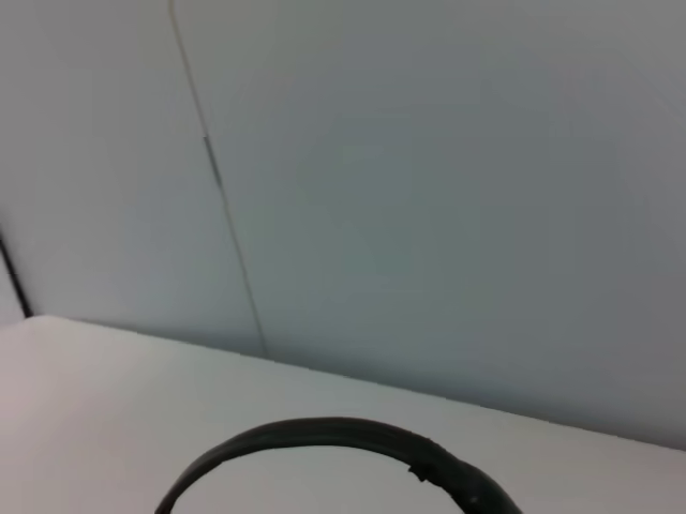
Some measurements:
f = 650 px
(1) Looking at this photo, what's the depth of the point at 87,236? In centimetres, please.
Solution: 68.3 cm
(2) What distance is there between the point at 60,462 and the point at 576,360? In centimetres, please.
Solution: 36.2 cm
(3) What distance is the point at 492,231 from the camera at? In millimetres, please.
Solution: 406 mm
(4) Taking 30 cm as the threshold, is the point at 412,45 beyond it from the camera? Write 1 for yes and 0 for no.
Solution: 1
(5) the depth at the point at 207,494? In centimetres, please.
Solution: 40.1 cm
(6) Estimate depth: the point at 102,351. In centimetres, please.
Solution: 66.1 cm
